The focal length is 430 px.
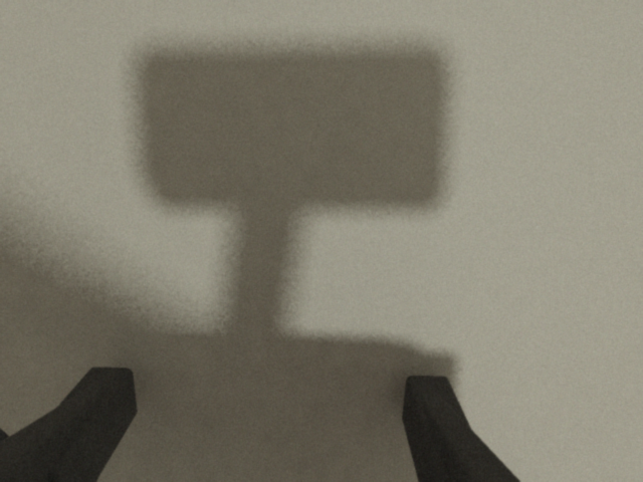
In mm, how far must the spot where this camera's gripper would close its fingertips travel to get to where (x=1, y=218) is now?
78

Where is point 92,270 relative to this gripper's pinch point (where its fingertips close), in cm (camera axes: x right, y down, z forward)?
(-4.4, -3.0, 0.2)

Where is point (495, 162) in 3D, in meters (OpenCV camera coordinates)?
(0.039, -0.018, 0.095)

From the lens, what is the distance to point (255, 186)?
0.099m

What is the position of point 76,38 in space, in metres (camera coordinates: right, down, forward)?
(-0.055, -0.045, 0.096)

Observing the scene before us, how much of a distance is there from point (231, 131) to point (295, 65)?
2.0 centimetres

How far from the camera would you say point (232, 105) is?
0.316ft

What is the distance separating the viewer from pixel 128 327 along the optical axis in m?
0.107

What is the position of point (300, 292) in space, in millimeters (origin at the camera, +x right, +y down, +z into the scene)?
(-5, 12, 103)

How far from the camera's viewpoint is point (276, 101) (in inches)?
3.77

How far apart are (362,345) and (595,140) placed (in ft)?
0.229

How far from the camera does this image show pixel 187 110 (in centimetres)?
9.7

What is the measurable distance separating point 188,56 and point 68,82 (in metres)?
0.029

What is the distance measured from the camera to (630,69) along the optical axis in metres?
0.091

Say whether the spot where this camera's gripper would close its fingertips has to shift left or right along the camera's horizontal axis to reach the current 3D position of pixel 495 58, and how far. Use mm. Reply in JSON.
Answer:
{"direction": "right", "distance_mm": 50}

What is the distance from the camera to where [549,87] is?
0.092 meters

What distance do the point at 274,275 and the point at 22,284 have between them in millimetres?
63

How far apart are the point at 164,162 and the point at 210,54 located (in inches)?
1.03

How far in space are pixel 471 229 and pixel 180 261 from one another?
0.227 feet

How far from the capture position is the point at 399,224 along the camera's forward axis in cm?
9.9

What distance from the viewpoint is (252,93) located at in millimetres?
96
